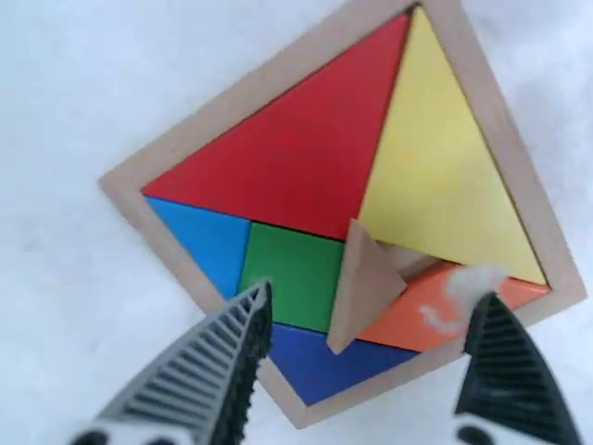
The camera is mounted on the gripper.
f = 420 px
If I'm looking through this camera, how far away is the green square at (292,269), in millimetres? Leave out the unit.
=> 142
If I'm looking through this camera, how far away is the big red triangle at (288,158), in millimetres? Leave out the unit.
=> 129
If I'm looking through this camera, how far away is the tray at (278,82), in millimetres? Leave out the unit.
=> 123
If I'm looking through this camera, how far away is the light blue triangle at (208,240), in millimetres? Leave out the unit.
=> 139
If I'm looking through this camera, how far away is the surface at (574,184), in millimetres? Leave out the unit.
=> 140
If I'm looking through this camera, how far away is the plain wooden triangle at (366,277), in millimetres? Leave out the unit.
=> 139
